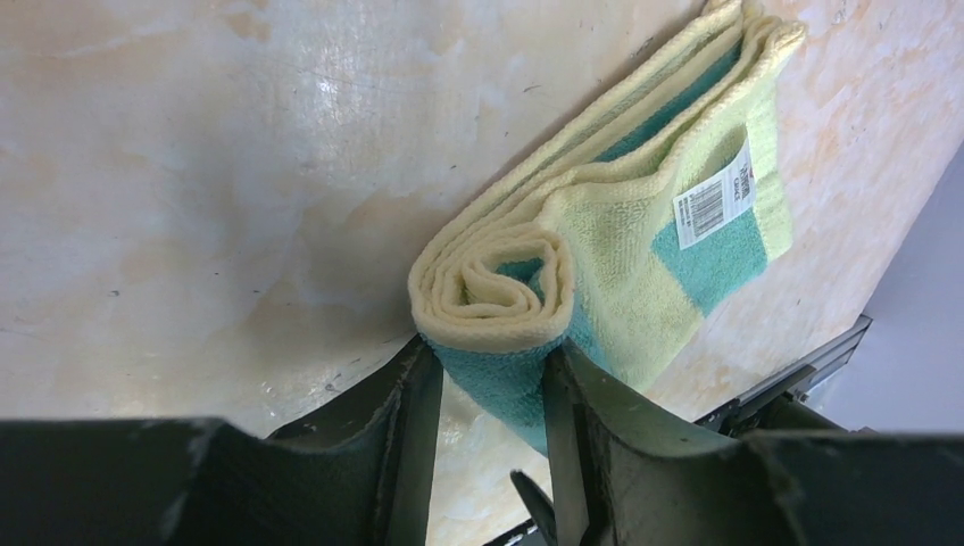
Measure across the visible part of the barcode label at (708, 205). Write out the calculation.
True size: about 3.6 cm
Opposite edges: (678, 232), (751, 169)
Apparent size = sqrt((751 - 678)^2 + (232 - 169)^2) = 96 px
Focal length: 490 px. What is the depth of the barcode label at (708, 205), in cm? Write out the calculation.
Depth = focal length * true size / apparent size = 490 * 3.6 / 96 = 18.4 cm
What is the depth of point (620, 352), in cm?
19.8
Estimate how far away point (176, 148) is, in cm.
8.9
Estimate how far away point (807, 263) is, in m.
0.368
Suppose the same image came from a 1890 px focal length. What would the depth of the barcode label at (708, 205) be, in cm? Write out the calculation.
Depth = focal length * true size / apparent size = 1890 * 3.6 / 96 = 70.9 cm
